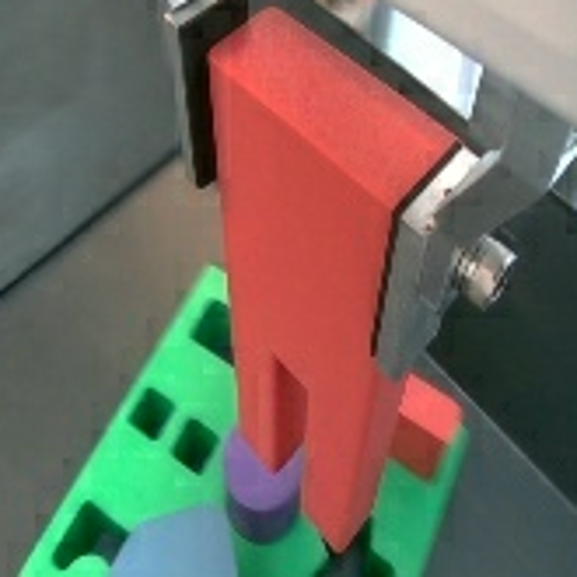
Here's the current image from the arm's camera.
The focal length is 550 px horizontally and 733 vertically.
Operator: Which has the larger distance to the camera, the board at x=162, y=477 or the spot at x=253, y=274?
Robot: the board at x=162, y=477
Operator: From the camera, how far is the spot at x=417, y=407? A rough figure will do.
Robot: 35 centimetres
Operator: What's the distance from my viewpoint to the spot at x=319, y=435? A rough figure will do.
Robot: 19 centimetres
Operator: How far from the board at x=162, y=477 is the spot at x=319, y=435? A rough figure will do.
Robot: 23 centimetres
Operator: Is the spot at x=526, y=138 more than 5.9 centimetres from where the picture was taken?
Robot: yes
